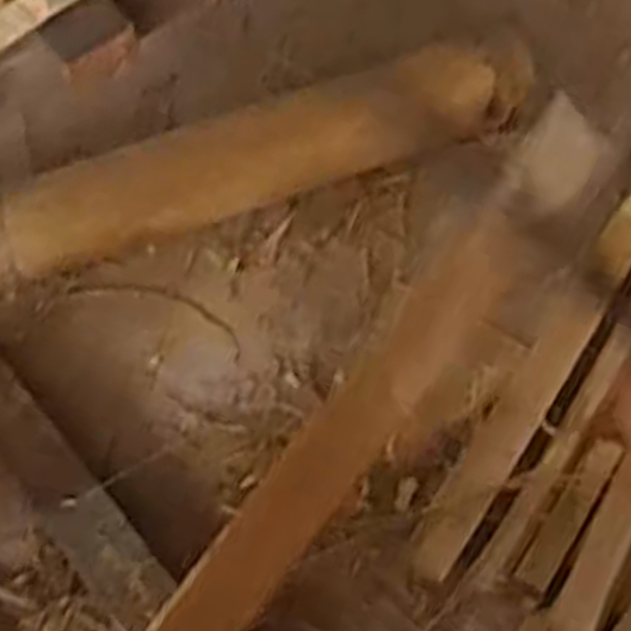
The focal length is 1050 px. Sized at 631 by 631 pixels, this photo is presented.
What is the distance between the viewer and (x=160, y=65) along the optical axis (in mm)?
1135

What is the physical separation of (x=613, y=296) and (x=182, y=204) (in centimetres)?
41.1

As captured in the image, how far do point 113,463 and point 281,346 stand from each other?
19.4cm

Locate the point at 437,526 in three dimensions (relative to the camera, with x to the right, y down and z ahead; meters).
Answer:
(0.105, 0.181, 0.907)

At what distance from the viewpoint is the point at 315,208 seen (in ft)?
3.484

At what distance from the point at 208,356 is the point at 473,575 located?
314 mm

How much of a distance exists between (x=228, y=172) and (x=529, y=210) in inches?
20.35

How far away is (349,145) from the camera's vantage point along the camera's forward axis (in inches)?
41.89

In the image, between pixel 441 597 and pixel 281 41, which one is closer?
pixel 441 597

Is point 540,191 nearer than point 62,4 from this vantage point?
Yes

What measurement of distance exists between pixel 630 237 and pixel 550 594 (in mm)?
337

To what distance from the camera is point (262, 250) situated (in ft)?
3.419

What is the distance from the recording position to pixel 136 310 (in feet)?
3.289

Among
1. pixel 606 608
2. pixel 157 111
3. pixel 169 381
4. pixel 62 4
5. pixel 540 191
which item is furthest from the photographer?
pixel 157 111

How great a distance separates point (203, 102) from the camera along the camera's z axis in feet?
3.695

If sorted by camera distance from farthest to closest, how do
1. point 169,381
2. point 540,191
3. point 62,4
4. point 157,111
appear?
point 157,111 → point 169,381 → point 62,4 → point 540,191

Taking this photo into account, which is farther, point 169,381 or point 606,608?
point 169,381

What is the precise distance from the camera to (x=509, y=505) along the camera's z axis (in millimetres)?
916

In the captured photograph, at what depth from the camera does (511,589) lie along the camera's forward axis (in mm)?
890

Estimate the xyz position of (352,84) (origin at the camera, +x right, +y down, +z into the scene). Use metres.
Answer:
(0.036, -0.227, 1.060)

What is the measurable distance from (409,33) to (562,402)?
0.450 metres

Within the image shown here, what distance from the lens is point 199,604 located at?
1.435ft

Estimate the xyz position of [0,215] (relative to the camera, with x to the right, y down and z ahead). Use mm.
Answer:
(-287, -92, 951)
